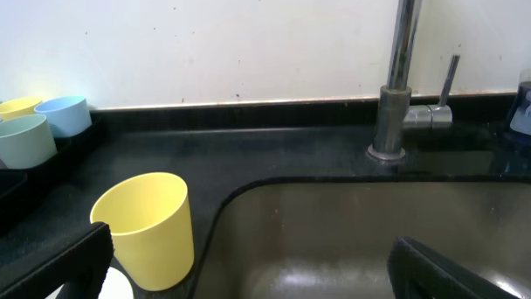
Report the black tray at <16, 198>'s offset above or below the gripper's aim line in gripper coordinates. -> Move 14.2 centimetres down.
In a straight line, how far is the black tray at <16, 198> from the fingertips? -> Around 37.4 centimetres to the black tray at <16, 198>.
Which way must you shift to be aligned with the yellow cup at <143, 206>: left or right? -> From what I can see, left.
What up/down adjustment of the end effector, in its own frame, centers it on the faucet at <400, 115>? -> You'd move 6.6 centimetres down.
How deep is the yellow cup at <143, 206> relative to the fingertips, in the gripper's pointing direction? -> About 13.8 centimetres.
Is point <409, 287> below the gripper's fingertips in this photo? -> Yes.
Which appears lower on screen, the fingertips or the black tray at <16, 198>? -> In the camera image, the fingertips appear lower than the black tray at <16, 198>.
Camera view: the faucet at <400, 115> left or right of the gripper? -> The faucet at <400, 115>? right.
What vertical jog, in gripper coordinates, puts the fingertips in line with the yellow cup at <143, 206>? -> Go 10.3 centimetres down.
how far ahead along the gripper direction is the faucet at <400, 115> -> Estimated 27.6 centimetres.
